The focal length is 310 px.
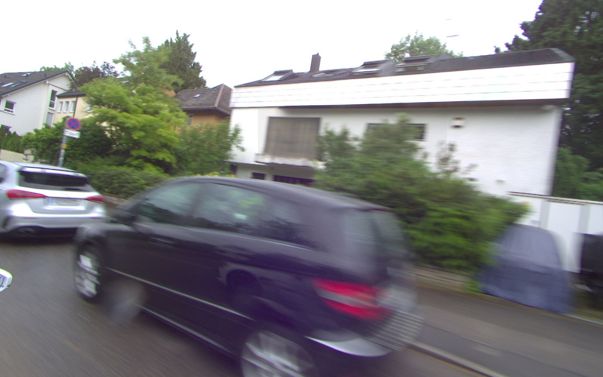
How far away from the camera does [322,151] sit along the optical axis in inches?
330

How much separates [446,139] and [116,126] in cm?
1392

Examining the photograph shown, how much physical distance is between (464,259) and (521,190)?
6.04 metres

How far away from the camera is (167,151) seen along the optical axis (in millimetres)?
15963

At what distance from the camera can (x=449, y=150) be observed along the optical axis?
10.2 m

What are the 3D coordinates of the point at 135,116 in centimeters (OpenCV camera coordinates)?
(-751, -349, 1389)

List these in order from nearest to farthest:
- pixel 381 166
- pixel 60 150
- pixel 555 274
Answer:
1. pixel 555 274
2. pixel 381 166
3. pixel 60 150

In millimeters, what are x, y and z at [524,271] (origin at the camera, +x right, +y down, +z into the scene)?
(4046, 1308, 5647)

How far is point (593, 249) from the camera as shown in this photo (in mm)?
5585

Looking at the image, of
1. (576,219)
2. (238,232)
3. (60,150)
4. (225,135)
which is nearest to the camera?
(238,232)

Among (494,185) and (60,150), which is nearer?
(494,185)

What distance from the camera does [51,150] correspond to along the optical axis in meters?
15.8

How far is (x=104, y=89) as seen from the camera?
50.5 feet

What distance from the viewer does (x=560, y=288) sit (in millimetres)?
5323

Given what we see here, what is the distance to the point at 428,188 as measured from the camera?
6.31 m

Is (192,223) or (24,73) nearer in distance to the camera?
(192,223)

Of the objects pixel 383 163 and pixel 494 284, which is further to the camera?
pixel 383 163

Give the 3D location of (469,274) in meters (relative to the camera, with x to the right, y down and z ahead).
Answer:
(3.17, 1.41, 5.88)

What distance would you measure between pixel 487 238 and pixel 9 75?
2430 inches

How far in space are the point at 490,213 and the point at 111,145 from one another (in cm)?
1678

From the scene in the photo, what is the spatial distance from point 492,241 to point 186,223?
19.8 feet

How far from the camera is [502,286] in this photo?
5.78m

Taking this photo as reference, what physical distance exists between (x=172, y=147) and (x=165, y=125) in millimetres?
2831
